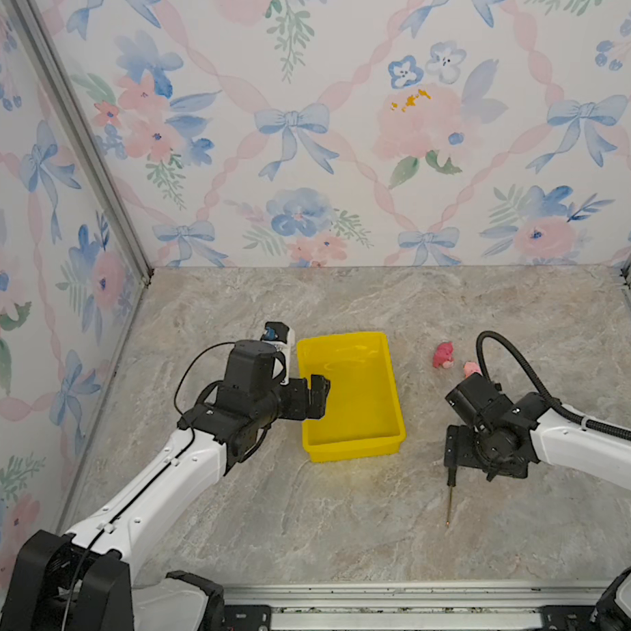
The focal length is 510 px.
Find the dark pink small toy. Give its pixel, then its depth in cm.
(444, 356), 103.0 cm
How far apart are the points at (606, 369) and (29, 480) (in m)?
1.086
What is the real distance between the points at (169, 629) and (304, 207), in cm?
81.9
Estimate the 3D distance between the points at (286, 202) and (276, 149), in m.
0.131
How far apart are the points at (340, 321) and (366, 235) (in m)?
0.218
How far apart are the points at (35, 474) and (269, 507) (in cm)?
39.0
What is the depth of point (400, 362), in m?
1.064
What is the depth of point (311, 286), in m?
1.196
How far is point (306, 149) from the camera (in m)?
1.021
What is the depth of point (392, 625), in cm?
77.0
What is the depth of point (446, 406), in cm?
100.1
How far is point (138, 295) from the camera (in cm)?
124.3
